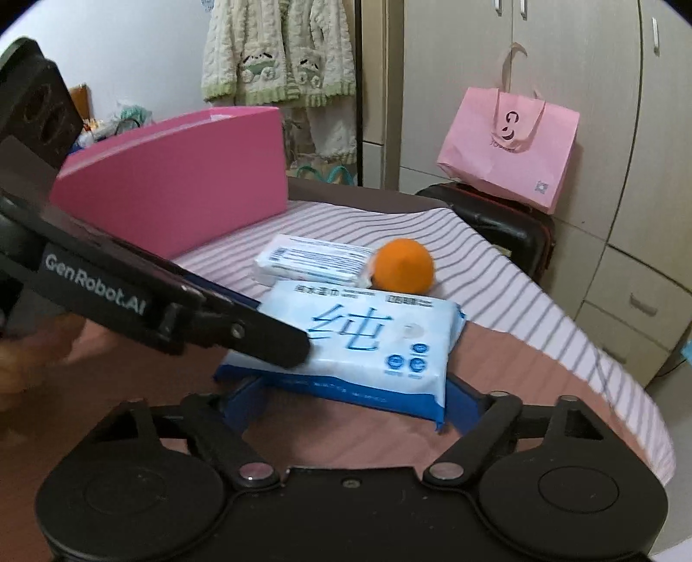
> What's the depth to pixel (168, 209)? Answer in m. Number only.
0.231
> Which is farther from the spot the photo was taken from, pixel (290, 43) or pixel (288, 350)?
pixel (290, 43)
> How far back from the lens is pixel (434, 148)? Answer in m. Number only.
0.874
